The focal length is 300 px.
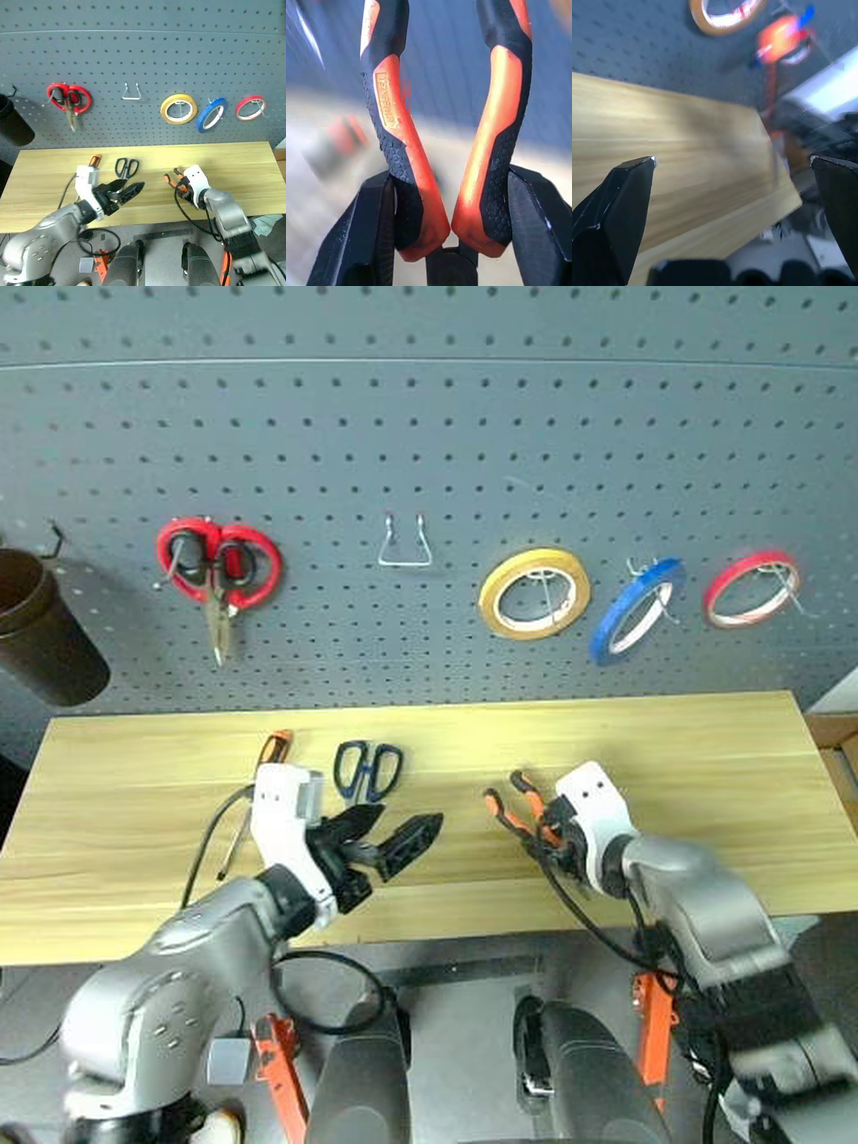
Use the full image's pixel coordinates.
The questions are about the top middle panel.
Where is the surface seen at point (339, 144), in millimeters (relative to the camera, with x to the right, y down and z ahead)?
(-141, 3, 464)

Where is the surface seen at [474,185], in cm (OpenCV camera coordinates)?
(1.3, 1.2, 8.6)

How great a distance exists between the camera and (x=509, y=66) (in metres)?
0.089

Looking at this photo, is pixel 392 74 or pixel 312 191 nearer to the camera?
pixel 392 74

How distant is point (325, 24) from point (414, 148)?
0.345 meters

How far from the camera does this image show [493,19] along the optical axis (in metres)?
0.094

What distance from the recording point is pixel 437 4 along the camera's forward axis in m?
0.261

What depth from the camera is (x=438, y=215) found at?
0.083 m

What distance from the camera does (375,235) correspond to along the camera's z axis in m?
0.065

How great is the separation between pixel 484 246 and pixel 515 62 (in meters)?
0.055

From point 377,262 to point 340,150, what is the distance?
0.411 m

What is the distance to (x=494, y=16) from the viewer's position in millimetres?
94

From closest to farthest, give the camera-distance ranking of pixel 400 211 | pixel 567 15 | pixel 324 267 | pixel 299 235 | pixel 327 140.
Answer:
pixel 324 267 → pixel 400 211 → pixel 567 15 → pixel 299 235 → pixel 327 140

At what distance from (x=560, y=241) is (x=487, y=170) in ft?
0.092

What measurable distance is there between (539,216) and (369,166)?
360mm

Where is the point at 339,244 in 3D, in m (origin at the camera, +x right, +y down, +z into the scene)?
(-0.020, 0.023, 0.066)

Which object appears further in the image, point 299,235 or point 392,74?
point 299,235

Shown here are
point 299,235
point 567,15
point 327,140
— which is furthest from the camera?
point 327,140

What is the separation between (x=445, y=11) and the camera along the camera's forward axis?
0.860ft

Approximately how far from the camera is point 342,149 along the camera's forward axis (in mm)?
453

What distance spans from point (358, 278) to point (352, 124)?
444 mm

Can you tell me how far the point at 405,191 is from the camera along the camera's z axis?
0.084 metres

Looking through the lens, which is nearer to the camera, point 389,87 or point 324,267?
point 324,267
